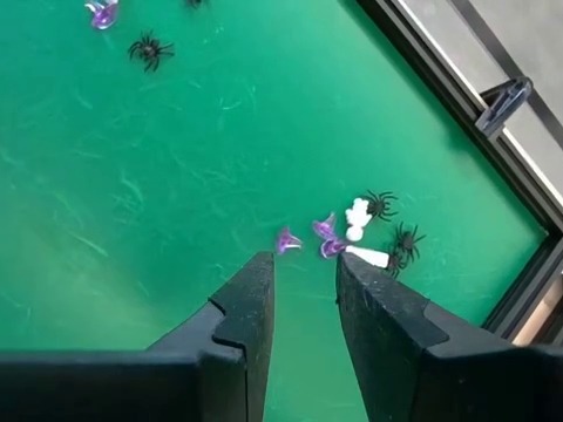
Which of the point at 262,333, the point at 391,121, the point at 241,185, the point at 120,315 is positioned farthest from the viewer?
the point at 391,121

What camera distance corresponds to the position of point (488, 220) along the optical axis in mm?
364

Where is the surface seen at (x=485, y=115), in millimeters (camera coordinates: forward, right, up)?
(351, 187, 88)

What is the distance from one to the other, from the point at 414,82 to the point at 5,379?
1.246 ft

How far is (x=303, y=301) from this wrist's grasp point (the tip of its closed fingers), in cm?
20.7

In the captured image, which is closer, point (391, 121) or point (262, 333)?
point (262, 333)

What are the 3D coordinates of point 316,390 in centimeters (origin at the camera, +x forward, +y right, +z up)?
(30.5, 2.8, -14.4)

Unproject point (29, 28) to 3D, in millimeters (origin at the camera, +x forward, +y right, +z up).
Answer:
(271, -182, 132)

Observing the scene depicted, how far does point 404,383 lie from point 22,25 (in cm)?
33.4

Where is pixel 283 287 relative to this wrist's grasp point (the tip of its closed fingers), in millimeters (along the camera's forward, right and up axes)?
(196, -8, -43)

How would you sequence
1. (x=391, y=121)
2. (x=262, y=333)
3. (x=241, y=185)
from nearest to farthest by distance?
(x=262, y=333) → (x=241, y=185) → (x=391, y=121)

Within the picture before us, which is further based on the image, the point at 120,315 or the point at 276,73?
the point at 276,73

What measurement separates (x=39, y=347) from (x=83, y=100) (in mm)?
177

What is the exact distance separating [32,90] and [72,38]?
49 millimetres

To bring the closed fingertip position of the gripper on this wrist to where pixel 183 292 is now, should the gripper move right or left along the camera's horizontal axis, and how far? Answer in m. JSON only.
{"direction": "left", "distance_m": 0.082}

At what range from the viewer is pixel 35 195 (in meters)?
0.263

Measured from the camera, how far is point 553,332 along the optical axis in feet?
1.196

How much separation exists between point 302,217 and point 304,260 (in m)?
0.035

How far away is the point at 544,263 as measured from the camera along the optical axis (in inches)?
14.23

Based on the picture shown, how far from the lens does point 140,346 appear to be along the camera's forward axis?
27.3 cm

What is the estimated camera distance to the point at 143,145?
0.937 ft

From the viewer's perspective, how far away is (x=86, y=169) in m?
0.273

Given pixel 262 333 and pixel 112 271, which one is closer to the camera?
pixel 262 333

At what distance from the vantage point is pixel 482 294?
1.165ft

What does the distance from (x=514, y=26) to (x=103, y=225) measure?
1.810 m

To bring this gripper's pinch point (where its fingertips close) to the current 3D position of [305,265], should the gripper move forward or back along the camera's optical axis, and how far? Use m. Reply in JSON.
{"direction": "forward", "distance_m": 0.202}

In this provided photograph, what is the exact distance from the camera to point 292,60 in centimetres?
32.5
